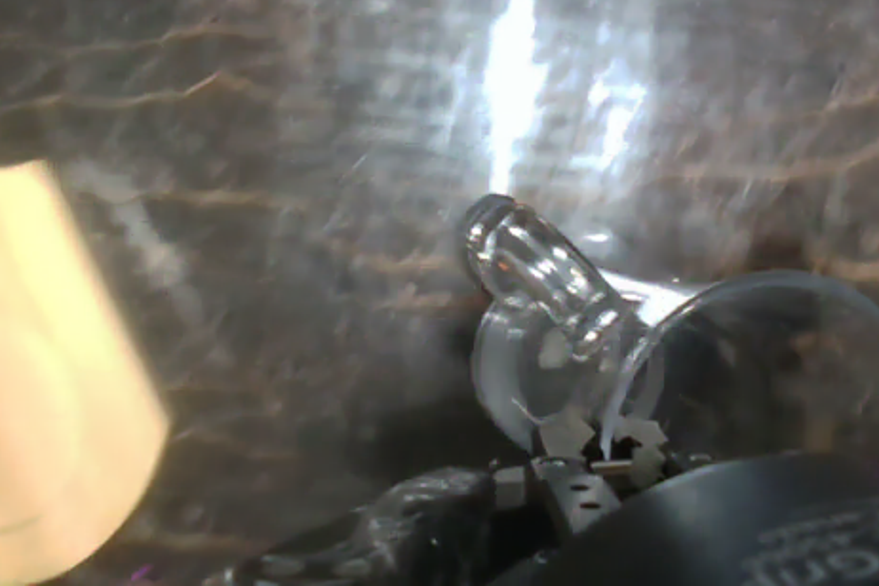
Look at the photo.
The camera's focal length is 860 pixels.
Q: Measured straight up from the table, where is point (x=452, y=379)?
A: Around 0.0 cm.
